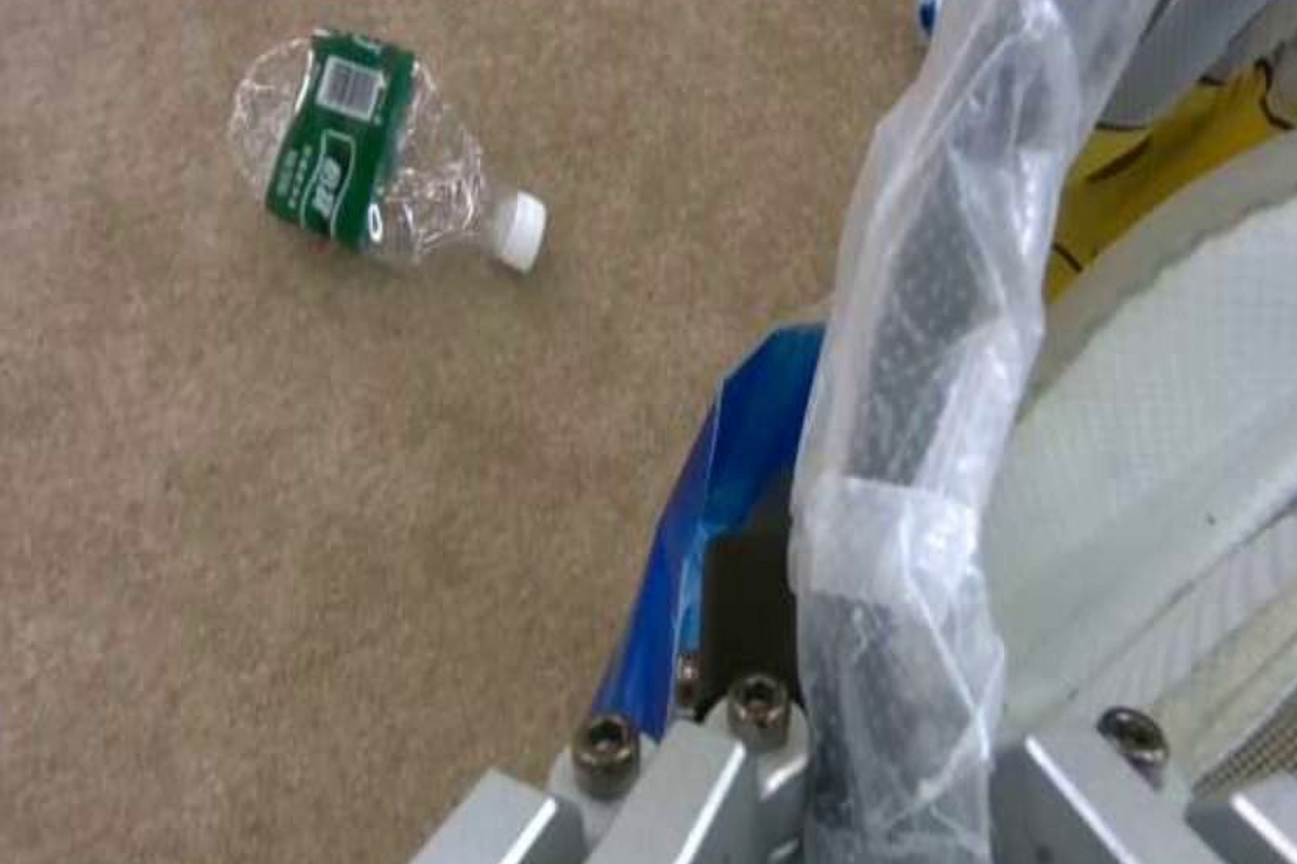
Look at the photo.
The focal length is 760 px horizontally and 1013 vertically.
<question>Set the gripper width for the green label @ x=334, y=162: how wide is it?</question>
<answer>0.054 m</answer>
